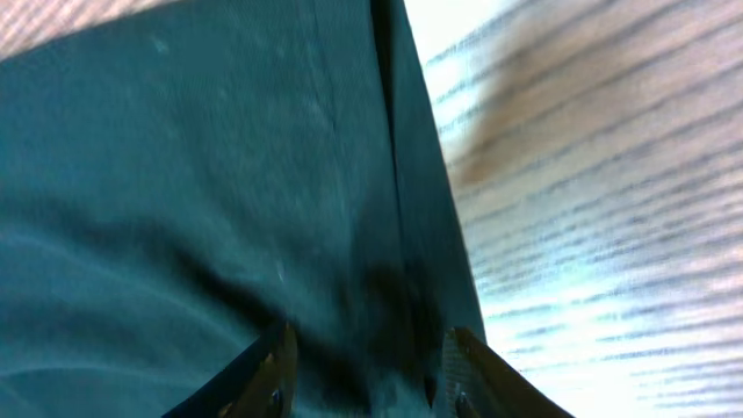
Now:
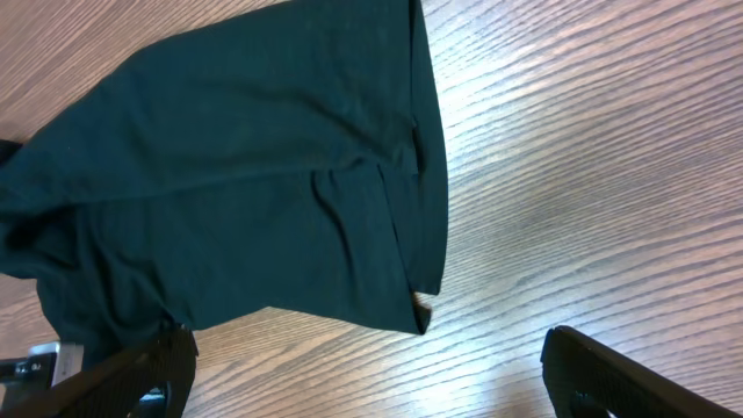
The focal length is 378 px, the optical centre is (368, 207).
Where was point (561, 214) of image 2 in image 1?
out of view
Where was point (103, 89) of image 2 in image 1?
out of view
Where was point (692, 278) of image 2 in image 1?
out of view
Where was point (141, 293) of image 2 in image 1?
out of view
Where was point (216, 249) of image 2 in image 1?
out of view
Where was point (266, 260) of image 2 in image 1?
out of view
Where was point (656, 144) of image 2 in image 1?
out of view
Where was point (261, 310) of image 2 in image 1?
out of view
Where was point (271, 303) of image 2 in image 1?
out of view
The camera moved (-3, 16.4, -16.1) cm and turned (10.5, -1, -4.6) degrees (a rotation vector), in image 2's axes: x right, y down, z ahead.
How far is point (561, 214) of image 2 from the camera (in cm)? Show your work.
Match in image 1: out of view, so can't triangulate
Estimated depth ~ 28.7 cm
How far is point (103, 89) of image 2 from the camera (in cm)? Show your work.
Match in image 1: out of view, so can't triangulate
Estimated depth ~ 37.1 cm
